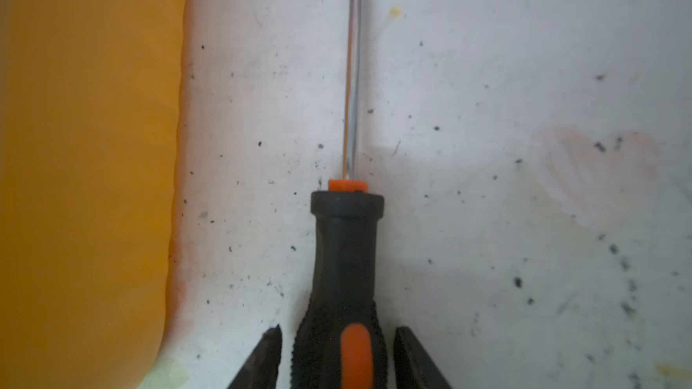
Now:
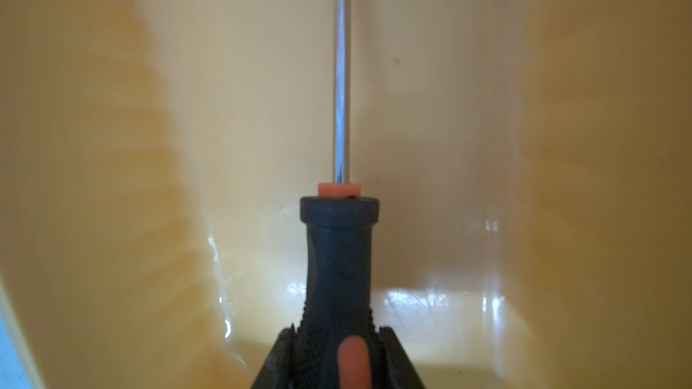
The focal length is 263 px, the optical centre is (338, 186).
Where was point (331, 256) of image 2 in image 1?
moved
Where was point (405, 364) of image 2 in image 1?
on the gripper
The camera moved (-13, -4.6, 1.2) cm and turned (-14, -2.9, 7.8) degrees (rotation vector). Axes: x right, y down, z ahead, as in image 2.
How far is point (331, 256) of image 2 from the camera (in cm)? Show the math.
In image 1: it moved, so can't triangulate
Depth by eye ~ 8.2 cm
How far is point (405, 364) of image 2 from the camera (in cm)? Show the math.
In image 1: it moves with the camera, so can't triangulate
Depth by eye ~ 7.3 cm
